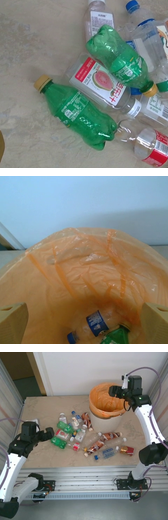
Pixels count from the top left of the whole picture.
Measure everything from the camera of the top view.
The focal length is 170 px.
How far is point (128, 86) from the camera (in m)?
0.33
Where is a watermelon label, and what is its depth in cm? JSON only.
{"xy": [99, 82], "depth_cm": 31.3}
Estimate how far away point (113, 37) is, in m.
0.29
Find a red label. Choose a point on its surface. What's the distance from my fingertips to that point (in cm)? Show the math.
Where the fingertips would meet: pixel (86, 134), depth ≈ 9.4 cm
Red label: pixel (152, 146), depth ≈ 28.6 cm
Forward = object depth − fingertip depth = 28.6 − 9.4 = 19.2 cm
Right of the fingertips ≈ 11.4 cm
Down from the fingertips ≈ 9.0 cm
Total distance = √(forward² + right² + down²) = √(19.2² + 11.4² + 9.0²) = 24.1 cm
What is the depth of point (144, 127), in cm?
31.0
